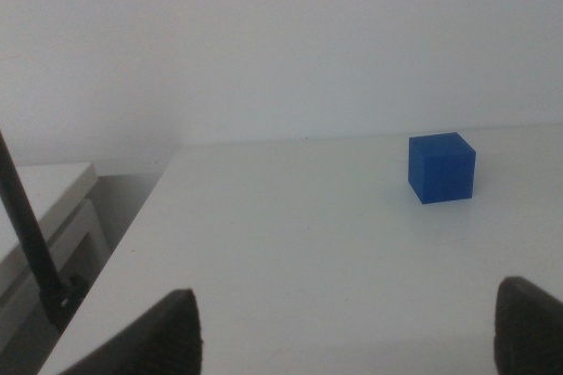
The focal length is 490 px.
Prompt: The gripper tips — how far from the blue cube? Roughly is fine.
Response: Roughly 364mm.

